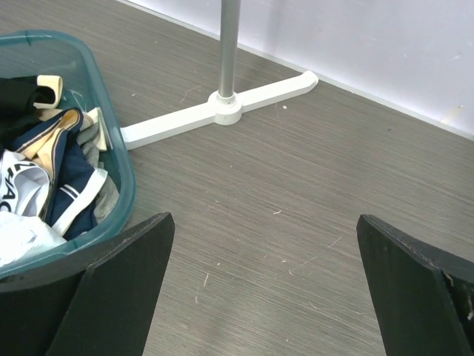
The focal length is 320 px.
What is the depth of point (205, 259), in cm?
41.7
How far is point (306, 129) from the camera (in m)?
0.560
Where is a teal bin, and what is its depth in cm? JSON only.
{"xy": [23, 53], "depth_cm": 47.3}
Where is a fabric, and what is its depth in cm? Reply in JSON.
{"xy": [15, 236], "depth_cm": 32.5}
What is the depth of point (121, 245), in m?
0.101
